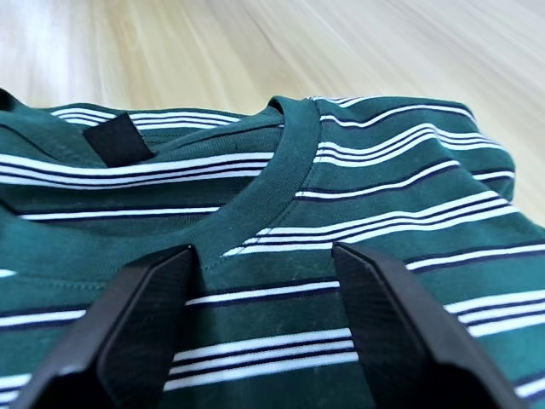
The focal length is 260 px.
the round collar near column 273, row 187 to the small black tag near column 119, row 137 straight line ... 6.8 cm
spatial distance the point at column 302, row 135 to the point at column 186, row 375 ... 11.3 cm
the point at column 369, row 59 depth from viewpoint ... 22.5 cm
